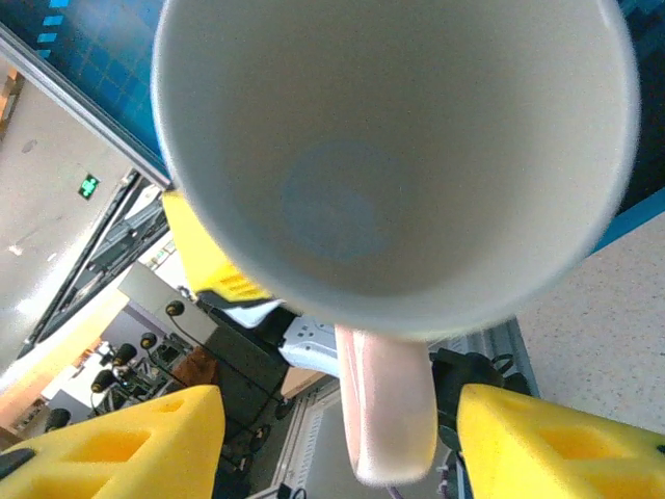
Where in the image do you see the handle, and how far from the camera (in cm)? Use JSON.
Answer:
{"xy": [390, 417], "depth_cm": 7.7}

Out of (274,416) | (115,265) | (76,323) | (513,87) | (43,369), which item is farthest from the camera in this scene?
(115,265)

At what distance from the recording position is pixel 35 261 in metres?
3.883

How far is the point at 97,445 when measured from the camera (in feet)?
0.228

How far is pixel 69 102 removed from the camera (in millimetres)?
661

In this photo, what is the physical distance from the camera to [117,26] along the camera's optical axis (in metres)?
0.618

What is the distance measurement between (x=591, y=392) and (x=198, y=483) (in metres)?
0.490

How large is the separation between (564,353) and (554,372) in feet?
0.092

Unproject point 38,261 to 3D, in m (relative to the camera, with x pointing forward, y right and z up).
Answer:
(3.939, -2.887, -0.076)

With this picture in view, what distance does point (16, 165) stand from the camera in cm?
288.4

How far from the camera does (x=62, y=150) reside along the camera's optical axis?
3.206 metres

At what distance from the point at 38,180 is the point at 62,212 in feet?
2.070

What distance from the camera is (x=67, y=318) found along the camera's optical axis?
4.911 metres

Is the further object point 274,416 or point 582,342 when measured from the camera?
point 274,416

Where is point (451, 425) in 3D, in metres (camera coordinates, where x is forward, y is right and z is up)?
(0.413, 0.120, -0.175)

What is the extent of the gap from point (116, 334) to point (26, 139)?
2317 millimetres

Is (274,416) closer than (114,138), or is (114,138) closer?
(114,138)

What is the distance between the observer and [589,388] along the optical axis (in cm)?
44.8
